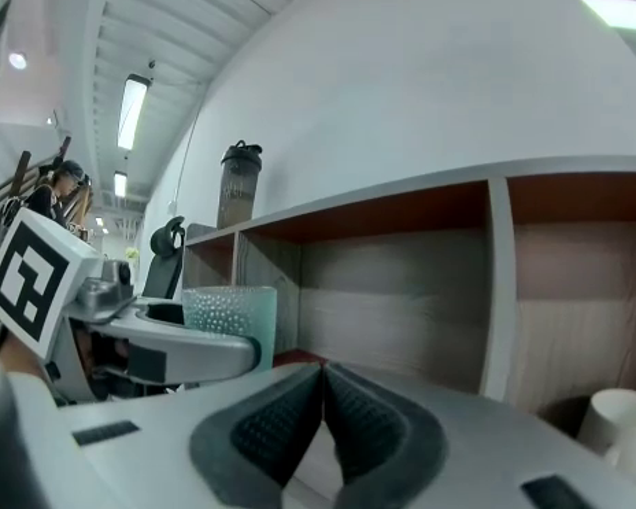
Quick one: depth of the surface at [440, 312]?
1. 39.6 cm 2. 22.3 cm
2
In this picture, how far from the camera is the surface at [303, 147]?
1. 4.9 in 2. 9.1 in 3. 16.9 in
3
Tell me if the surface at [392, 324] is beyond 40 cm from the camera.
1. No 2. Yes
1
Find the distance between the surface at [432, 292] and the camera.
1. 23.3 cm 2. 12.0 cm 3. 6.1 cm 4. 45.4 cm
1
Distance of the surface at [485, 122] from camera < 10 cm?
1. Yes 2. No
2
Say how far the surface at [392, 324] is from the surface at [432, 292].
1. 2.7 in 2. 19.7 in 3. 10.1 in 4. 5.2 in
1
